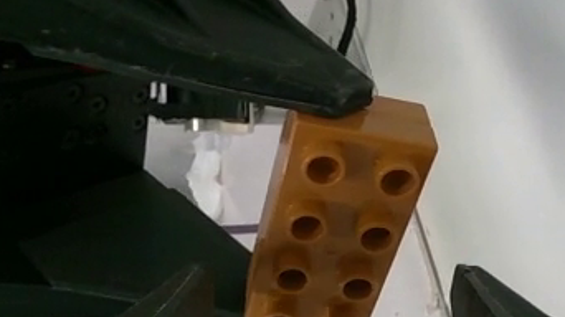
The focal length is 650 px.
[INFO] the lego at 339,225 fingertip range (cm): 1.2
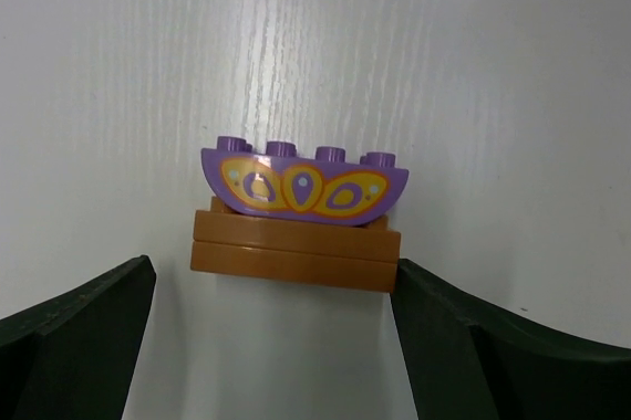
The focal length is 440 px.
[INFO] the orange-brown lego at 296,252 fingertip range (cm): 2.0
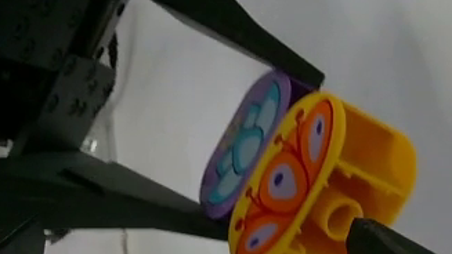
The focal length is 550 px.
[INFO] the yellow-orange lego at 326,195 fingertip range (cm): 4.2
